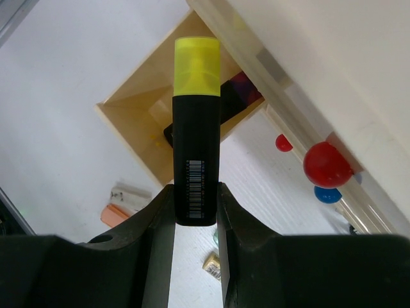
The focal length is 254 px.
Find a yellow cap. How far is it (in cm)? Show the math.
Location: (196, 67)
Edges: (196, 37), (196, 94)
Apparent span = 94 - 37 = 57 px
True span: about 3.1 cm
Distance from the camera = focal length * true span / apparent span = 254 * 3.1 / 57 = 13.8 cm
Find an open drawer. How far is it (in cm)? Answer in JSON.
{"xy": [131, 109], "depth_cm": 20.3}
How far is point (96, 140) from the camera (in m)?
0.34
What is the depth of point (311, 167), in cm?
10.2
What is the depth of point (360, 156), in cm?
6.3
